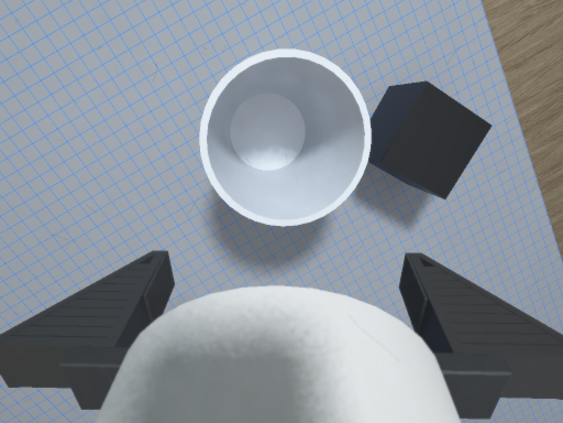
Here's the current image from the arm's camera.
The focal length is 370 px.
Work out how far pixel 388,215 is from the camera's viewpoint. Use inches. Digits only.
10.3

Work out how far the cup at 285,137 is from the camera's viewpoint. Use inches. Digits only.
9.1

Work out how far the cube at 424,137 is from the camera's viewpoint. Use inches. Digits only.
7.8

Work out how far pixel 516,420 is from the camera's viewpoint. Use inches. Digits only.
13.1

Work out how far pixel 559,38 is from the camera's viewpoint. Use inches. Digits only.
35.4

